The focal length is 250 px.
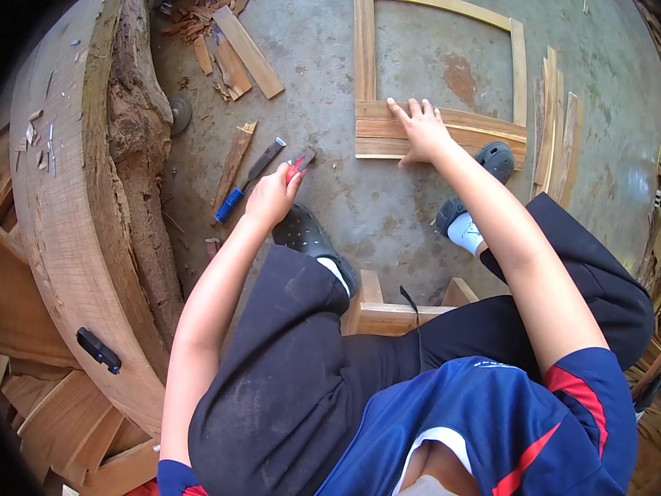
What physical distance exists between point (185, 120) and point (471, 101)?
64.1 cm

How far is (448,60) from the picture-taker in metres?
0.398

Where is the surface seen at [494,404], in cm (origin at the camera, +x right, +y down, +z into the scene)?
(12.5, 12.3, 13.9)

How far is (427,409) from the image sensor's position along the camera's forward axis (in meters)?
0.163

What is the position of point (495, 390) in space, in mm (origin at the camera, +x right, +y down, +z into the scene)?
(133, 117, 151)

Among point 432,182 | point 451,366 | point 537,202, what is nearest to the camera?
point 451,366

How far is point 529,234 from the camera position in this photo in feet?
0.756

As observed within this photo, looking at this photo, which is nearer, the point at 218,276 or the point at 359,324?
the point at 218,276

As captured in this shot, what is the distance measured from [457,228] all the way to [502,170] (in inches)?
6.45

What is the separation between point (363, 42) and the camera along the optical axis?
37.8 cm

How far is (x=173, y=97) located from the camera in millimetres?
420

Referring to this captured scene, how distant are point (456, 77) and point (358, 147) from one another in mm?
286

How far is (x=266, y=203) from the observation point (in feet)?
1.350

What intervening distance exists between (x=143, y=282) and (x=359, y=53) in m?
0.614

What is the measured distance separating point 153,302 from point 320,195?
430 mm

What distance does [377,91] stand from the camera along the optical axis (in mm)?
443

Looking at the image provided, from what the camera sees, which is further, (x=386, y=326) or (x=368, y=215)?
(x=368, y=215)

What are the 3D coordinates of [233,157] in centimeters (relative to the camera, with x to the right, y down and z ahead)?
(-21.0, -19.2, 49.3)

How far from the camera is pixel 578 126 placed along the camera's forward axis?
0.416m

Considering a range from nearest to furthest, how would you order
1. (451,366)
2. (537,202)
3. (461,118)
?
(451,366)
(537,202)
(461,118)

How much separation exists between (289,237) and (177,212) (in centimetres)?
31.0

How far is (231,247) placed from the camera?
370mm

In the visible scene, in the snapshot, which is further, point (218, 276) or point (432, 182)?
point (432, 182)
